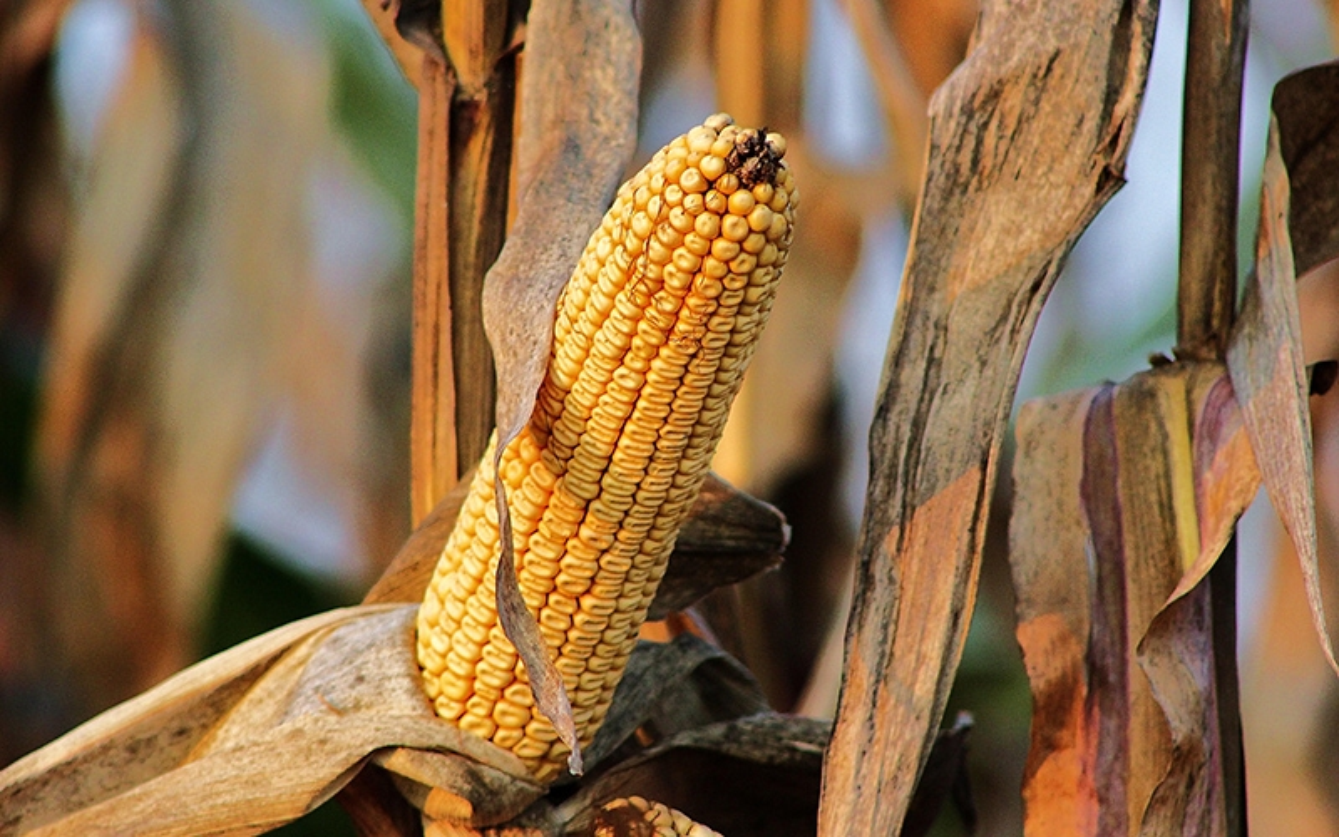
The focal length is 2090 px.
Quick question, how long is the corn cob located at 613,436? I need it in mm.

165 millimeters

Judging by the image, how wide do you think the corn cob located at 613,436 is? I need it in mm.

46 millimeters

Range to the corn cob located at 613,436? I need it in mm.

522 millimeters

